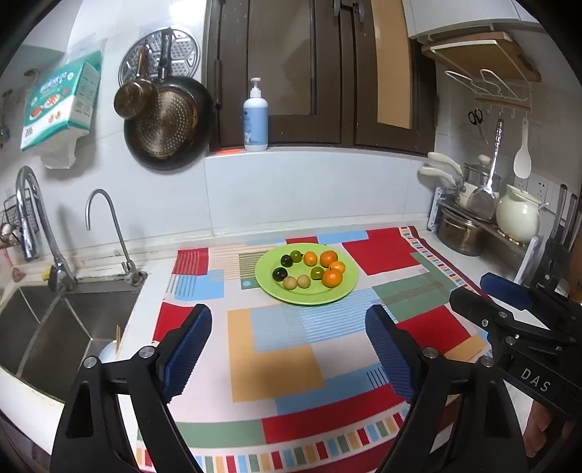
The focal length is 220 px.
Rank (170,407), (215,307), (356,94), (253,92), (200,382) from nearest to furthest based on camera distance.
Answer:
(170,407) < (200,382) < (215,307) < (253,92) < (356,94)

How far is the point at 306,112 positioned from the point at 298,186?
22.0cm

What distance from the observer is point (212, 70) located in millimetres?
401

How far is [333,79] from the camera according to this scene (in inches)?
18.88

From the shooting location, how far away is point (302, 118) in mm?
527

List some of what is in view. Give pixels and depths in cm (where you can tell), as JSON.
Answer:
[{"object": "steel sink", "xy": [55, 328]}, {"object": "green plate", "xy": [312, 296], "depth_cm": 40.5}, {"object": "soap bottle", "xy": [255, 120], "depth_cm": 45.2}, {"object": "white kettle", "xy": [516, 216]}, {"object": "colourful patterned cloth", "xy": [283, 349], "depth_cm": 31.7}]

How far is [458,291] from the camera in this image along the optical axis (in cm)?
12.1

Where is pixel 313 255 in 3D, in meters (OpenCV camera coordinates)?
(0.055, 0.018, 0.499)

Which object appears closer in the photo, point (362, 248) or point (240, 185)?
point (240, 185)

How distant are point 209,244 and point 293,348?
1.168 ft

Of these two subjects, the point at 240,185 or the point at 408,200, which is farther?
the point at 408,200

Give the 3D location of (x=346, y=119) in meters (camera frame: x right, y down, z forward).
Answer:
(0.164, -0.361, 0.546)

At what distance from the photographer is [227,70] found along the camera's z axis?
417mm

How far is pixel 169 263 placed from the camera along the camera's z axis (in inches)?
20.48

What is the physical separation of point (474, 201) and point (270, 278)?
2.024 ft

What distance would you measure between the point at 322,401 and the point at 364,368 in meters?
0.082

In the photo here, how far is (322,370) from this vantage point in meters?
0.281

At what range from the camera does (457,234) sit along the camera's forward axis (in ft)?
1.786
